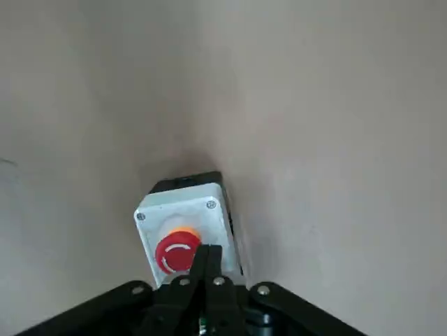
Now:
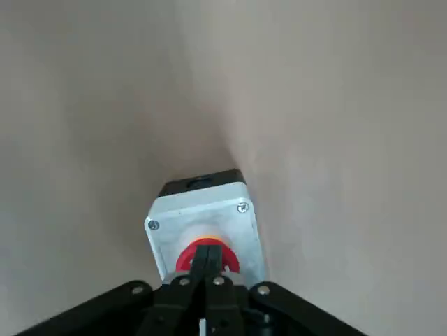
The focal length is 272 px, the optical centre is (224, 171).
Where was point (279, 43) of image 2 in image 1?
[251, 65]
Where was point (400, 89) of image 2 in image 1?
[359, 104]
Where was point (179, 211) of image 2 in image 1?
[161, 206]
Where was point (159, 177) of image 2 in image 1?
[152, 177]
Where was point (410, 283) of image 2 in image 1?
[375, 273]
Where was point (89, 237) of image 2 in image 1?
[96, 225]
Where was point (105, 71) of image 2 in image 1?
[106, 89]
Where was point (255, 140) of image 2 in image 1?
[232, 146]
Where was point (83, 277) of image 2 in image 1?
[91, 258]
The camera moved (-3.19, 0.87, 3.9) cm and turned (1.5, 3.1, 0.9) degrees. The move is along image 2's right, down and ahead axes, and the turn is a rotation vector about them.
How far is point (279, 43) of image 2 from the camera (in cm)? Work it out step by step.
In image 1: (251, 65)
Lens distortion: small
Without the rotation = (251, 65) rotated by (-1.5, -3.1, -0.9) degrees = (234, 73)
Shift in x = 234 - 279 = -45 px
Pixels from centre = 234 - 224 = 10 px
Depth = (focal length * move right - pixels from centre * move ahead) / shift = (272 * (-3.19) - 10 * 3.9) / (-45) = (-867.68 - 39) / (-45) = -906.68 / (-45) = 20.1 cm
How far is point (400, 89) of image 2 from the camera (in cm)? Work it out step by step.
In image 1: (359, 104)
Lens distortion: small
Without the rotation = (359, 104) rotated by (-1.5, -3.1, -0.9) degrees = (339, 111)
Shift in x = 339 - 400 = -61 px
Pixels from centre = 339 - 224 = 115 px
Depth = (focal length * move right - pixels from centre * move ahead) / shift = (272 * (-3.19) - 115 * 3.9) / (-61) = (-867.68 - 448.5) / (-61) = -1316.18 / (-61) = 21.6 cm
